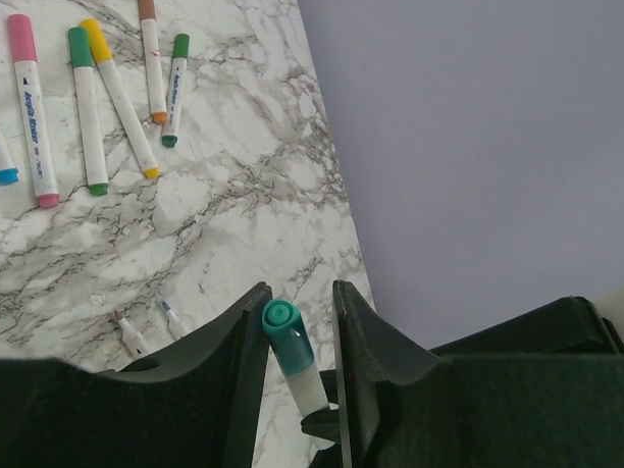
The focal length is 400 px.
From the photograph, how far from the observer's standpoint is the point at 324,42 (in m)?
0.70

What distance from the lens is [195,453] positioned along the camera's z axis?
0.06 meters

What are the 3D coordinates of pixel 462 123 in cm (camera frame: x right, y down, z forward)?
(24.3, -17.8, 64.0)

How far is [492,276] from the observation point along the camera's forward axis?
2.196ft

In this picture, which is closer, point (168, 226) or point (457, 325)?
point (168, 226)

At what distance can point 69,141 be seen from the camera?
28.0 cm

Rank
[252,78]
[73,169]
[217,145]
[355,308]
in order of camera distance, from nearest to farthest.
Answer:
[355,308] < [73,169] < [217,145] < [252,78]

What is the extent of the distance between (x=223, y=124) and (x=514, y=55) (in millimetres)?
453

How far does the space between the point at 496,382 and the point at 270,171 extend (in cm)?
48.2

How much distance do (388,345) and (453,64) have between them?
0.65 meters

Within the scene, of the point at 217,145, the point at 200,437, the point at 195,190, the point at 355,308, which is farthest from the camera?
the point at 217,145

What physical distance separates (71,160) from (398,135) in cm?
52.8

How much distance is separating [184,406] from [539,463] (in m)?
0.04

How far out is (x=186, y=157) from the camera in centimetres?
37.6

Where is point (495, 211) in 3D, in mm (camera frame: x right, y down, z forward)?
(300, -37, 647)

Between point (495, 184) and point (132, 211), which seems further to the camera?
point (495, 184)

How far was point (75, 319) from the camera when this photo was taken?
0.26m

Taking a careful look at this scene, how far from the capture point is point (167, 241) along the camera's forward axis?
1.115ft

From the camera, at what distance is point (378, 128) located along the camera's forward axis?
697mm

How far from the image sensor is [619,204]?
574 mm

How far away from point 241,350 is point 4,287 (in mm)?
214

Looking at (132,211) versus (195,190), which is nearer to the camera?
(132,211)

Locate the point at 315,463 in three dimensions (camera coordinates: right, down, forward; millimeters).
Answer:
(4, 272, 466)
